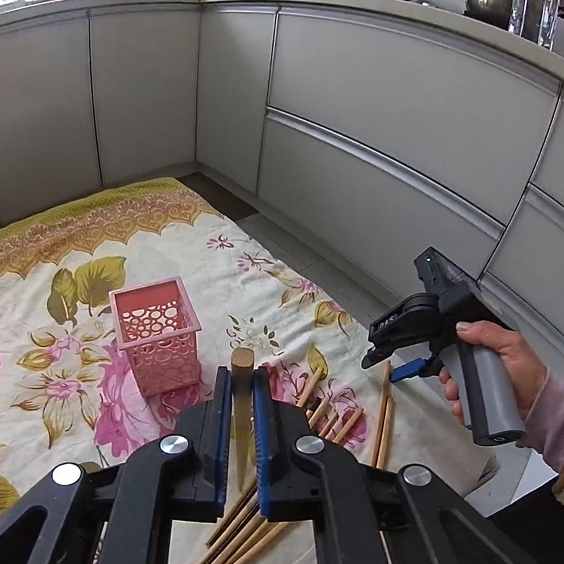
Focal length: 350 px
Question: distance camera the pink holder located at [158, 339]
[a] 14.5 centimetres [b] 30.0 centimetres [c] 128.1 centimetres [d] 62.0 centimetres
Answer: [b]

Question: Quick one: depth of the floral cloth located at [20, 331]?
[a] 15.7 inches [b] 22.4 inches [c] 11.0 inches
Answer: [a]

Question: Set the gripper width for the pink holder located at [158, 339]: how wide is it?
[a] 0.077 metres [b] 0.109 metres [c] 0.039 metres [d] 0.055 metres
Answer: [a]

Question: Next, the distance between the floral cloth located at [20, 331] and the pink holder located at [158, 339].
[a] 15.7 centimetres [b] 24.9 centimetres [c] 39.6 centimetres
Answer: [b]

